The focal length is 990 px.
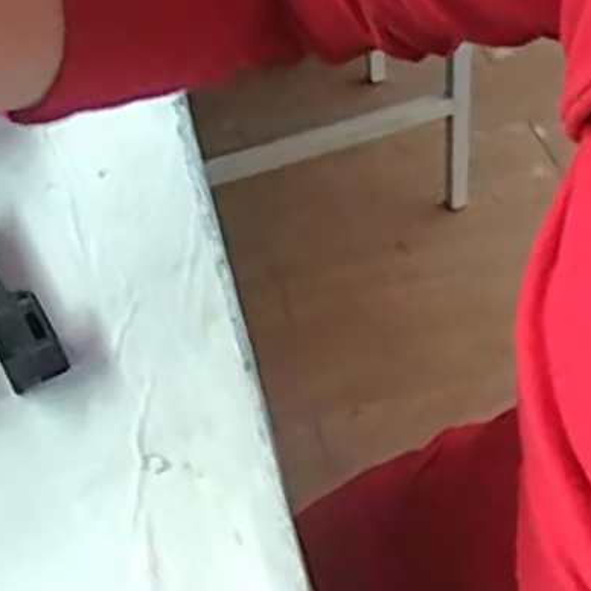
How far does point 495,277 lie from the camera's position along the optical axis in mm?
1348

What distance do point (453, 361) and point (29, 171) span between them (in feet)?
2.951

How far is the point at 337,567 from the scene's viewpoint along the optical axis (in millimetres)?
489

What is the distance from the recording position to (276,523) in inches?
12.28

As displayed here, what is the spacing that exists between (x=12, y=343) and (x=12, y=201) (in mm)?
95

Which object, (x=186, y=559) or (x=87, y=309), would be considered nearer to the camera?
(x=186, y=559)

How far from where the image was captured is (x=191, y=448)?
334mm

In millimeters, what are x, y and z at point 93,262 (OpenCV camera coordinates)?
(-79, -13, 395)

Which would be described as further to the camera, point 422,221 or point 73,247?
point 422,221

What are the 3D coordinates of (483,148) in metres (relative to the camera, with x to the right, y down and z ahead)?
(0.284, -0.222, 1.462)

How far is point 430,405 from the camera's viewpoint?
124.2cm

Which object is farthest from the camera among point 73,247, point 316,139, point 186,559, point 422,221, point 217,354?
point 422,221

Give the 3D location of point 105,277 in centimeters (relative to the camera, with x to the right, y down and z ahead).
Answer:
(-7.3, -0.7, 38.9)

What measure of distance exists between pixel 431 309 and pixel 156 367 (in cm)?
98.6

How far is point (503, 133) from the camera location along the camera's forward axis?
149.2 cm

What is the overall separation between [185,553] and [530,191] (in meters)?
1.230

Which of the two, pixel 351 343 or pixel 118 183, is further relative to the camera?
pixel 351 343

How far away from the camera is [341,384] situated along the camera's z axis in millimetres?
1257

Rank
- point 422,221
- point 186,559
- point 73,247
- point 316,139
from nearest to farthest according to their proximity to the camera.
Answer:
point 186,559 → point 73,247 → point 316,139 → point 422,221

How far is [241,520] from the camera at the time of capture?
31.4 cm

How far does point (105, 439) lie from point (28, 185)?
0.464 ft

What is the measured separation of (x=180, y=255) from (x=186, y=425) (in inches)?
3.17

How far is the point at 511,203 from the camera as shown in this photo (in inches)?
56.76
